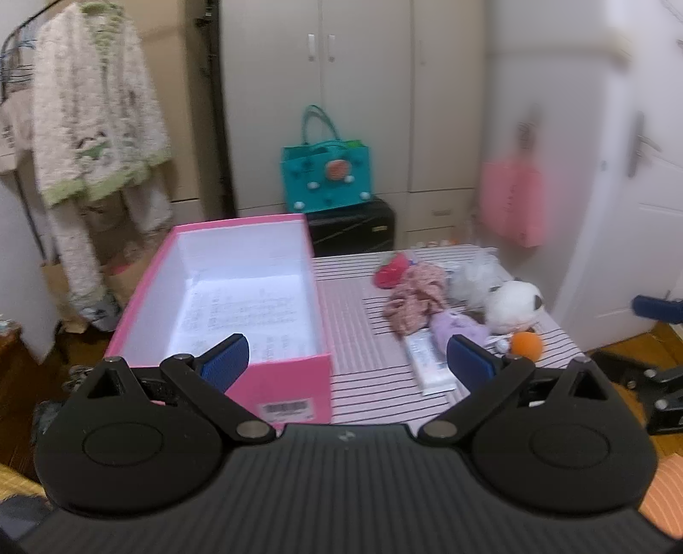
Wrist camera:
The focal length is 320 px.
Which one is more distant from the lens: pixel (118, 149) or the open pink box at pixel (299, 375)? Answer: pixel (118, 149)
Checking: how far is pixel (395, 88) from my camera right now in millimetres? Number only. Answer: 1073
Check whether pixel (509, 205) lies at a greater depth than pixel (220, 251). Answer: yep
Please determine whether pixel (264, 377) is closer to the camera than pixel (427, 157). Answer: yep
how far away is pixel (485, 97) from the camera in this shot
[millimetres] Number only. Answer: 1176
